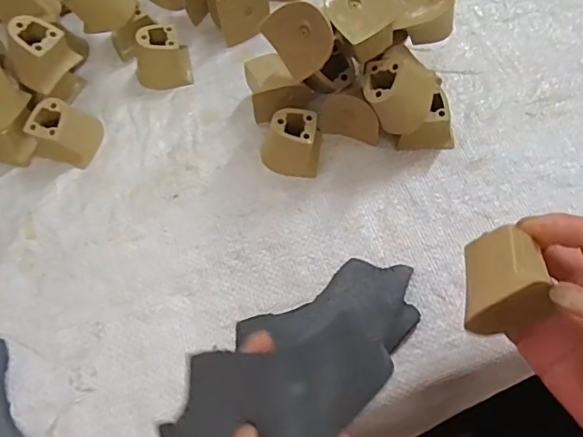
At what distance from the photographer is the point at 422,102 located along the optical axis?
1.120ft

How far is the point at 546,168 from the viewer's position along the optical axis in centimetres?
35.9

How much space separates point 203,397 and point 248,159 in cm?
19.5

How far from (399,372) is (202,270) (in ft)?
0.487

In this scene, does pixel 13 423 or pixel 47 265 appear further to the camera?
pixel 47 265

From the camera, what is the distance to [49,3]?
41.8cm

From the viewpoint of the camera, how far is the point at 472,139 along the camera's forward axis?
37.6 centimetres

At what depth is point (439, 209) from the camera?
35.6 cm

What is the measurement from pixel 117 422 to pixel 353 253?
7.13 inches

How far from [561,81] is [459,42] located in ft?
0.294

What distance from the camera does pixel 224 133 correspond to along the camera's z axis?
401 millimetres

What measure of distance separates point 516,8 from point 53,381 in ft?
1.514

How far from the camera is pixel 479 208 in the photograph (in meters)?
0.353

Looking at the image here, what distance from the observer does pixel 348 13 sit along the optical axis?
0.321 meters

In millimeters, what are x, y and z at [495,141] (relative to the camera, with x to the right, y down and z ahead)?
(157, -59, 374)

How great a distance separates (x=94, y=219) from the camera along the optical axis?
37.9cm

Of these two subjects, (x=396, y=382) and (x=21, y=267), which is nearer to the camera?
(x=396, y=382)

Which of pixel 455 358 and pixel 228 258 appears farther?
pixel 228 258

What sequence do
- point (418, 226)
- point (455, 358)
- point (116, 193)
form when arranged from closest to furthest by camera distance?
1. point (455, 358)
2. point (418, 226)
3. point (116, 193)

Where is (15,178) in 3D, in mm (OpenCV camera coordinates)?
(-210, -31, 404)

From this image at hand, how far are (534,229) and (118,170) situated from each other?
0.984 feet

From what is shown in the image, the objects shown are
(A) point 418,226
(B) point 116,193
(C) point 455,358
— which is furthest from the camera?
(B) point 116,193

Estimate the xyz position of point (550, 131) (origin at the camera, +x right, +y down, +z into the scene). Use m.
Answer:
(0.200, -0.067, 0.372)
